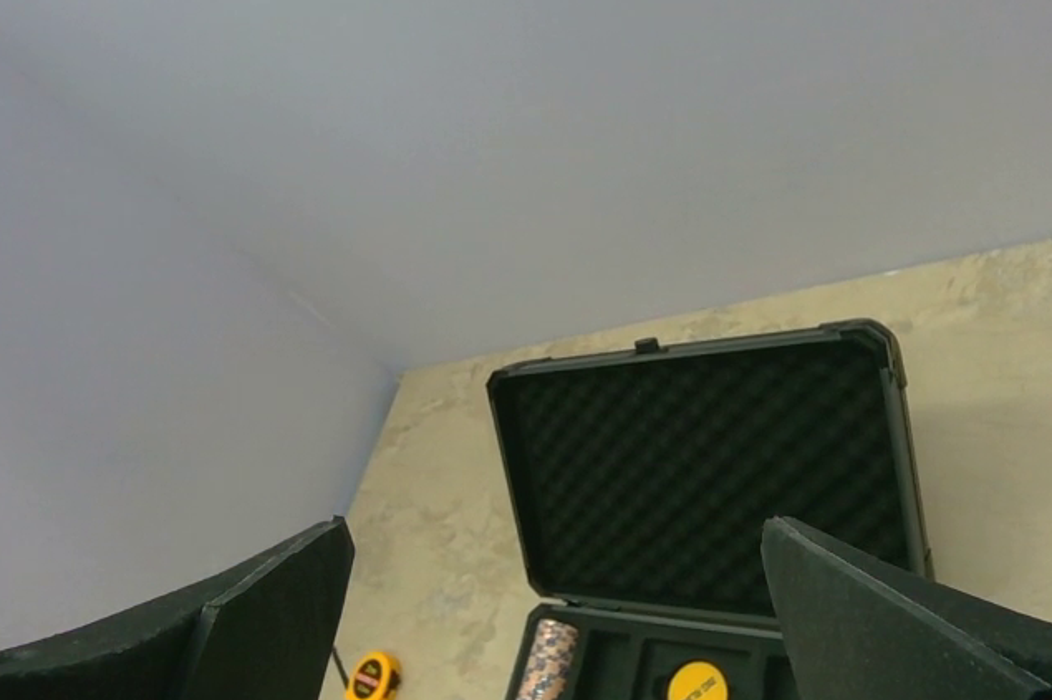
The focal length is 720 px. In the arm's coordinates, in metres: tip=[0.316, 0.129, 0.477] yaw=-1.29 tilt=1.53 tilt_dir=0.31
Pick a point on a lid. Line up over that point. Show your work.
Lid: pixel (680, 442)
Going straight down, the gripper lands: below the picture
Offset right in the picture ≈ -0.096 m
Offset up in the picture ≈ 0.261 m
Picture right, in the arm's axes = (cos(yaw), sin(yaw)) = (cos(-1.29), sin(-1.29)) = (0.277, -0.961)
Picture up, in the arm's axes = (-sin(yaw), cos(yaw)) = (0.961, 0.277)
Move = offset right × picture right + offset up × picture up = -0.096 × (0.277, -0.961) + 0.261 × (0.961, 0.277) = (0.224, 0.165) m
Goal = tip + move = (0.316, 0.129) + (0.224, 0.165) = (0.540, 0.294) m
Length of the move = √(0.224² + 0.165²) = 0.278 m
Lined up before moving (within 0.02 m)? 0.278 ≥ 0.02, so no
